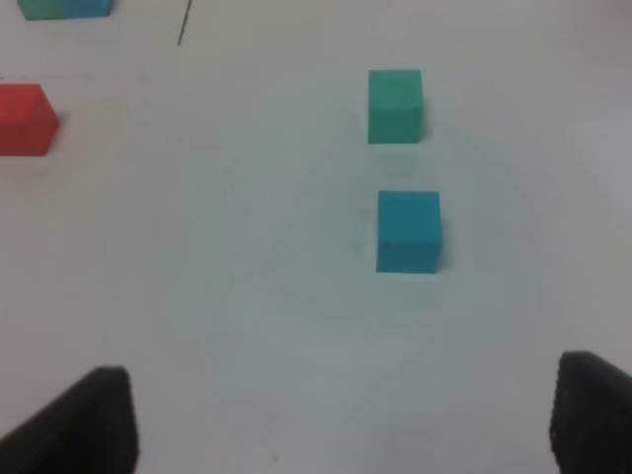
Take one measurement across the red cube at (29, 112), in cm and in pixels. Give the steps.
Real size ≈ 5.5 cm
Endpoints: (29, 84), (29, 155)
Apparent size = 155 - 84 = 71 px
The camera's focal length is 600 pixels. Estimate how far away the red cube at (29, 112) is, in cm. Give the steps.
Depth = focal length × real size / apparent size = 600 × 5.5 / 71 = 46.5 cm
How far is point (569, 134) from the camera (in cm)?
47.4
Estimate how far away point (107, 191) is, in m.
0.454
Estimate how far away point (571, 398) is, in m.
0.111
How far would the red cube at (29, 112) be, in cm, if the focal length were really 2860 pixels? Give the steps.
Depth = focal length × real size / apparent size = 2860 × 5.5 / 71 = 221.5 cm
